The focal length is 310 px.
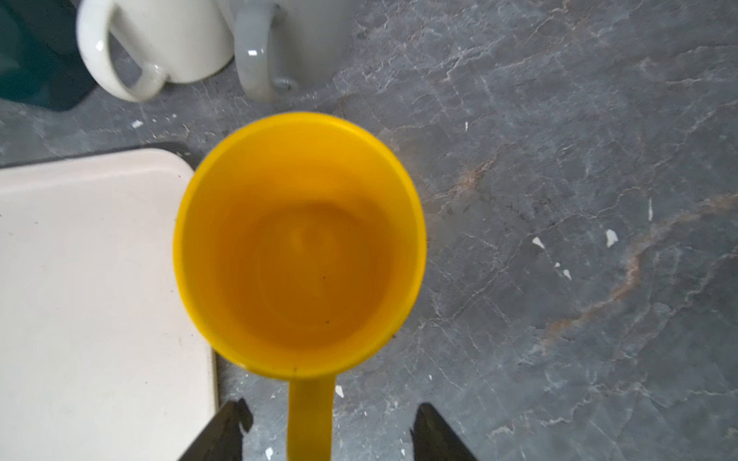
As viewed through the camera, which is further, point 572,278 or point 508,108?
point 508,108

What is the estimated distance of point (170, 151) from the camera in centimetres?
19.5

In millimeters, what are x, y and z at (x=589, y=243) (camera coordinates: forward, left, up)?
(220, -138, -8)

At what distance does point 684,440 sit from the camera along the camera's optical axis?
20.0 centimetres

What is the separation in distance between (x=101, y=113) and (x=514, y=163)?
0.940ft

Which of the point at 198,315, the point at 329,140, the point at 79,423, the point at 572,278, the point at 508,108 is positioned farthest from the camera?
the point at 508,108

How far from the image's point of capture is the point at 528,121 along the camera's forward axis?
23.4cm

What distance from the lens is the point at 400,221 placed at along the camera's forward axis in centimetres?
11.3

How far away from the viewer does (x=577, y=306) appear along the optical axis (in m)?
0.209

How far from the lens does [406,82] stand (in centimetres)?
22.9

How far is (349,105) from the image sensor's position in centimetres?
22.0

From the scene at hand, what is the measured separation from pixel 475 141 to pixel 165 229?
8.35 inches

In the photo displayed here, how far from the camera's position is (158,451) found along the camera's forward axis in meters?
0.155

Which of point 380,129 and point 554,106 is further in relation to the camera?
point 554,106

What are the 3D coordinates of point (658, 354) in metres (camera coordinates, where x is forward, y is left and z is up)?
(0.209, -0.170, -0.070)

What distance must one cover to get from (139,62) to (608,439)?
0.351m

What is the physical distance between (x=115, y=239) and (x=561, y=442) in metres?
0.289
